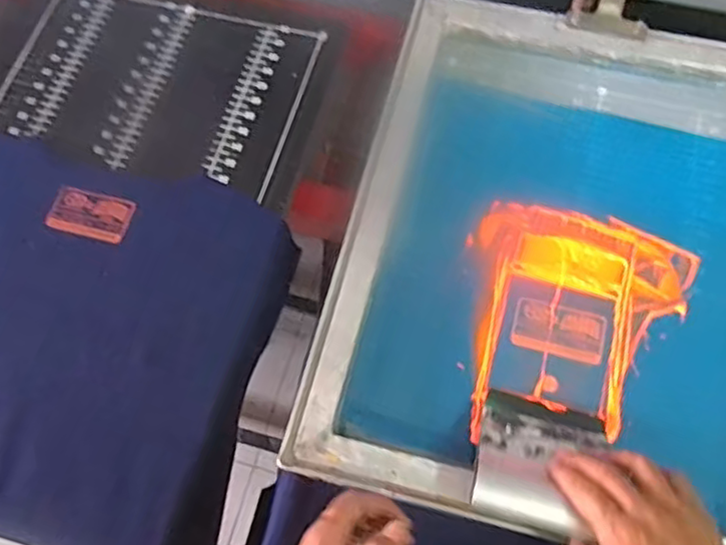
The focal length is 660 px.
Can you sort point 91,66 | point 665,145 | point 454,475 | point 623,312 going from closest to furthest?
point 454,475 → point 623,312 → point 665,145 → point 91,66

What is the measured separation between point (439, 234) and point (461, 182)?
6.0 centimetres

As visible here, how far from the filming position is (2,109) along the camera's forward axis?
2.333ft

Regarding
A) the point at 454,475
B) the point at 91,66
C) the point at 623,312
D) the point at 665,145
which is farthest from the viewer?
the point at 91,66

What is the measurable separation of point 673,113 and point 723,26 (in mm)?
264

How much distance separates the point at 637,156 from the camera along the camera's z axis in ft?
2.189

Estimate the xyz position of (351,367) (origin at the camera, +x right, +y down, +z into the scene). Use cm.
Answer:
(-1.0, 8.4, 58.1)

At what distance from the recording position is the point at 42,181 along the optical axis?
670 millimetres

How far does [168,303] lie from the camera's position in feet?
2.052

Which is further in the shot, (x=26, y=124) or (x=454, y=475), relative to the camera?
(x=26, y=124)

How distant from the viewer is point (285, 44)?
0.731 metres

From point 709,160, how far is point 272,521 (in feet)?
1.776

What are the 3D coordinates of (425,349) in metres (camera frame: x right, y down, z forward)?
(0.056, 0.069, 0.588)

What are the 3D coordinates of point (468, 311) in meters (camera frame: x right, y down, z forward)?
(0.096, 0.036, 0.601)

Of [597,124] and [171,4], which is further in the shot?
[171,4]

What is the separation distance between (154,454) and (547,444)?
0.334m

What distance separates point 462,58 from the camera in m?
0.696

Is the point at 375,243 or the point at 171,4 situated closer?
the point at 375,243

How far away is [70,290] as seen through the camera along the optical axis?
631 millimetres

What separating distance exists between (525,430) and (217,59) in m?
0.499

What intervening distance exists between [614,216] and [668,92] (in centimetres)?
15.3

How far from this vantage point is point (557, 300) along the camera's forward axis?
1.972ft

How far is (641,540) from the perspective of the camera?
403mm
